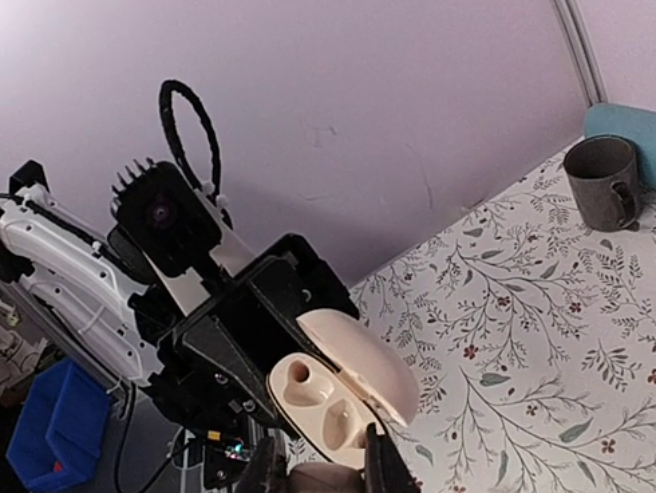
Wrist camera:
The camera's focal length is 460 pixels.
Tell me which of pixel (292, 405) and pixel (490, 428) sits nearer to the lens.
pixel (292, 405)
Report the depth value at pixel (387, 189). Report lengths in inches. Digits only.
28.2
depth of pixel (134, 444)
Report lengths in inches. Digits only.
26.2
between pixel (550, 485) and pixel (450, 264) which is further from camera
pixel (450, 264)
